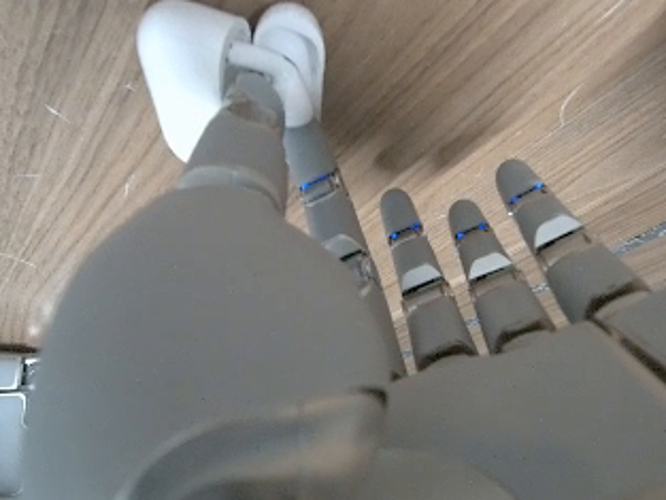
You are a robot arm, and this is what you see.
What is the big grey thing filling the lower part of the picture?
A robotic hand

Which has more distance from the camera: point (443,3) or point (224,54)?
point (443,3)

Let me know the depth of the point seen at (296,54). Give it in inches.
5.6

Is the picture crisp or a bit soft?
It's a bit soft and grainy, without much fine detail.

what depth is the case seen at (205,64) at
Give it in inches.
5.2

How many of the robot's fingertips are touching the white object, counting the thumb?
Two of them, the thumb and one finger, are at the white object.

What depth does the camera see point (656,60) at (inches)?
7.1

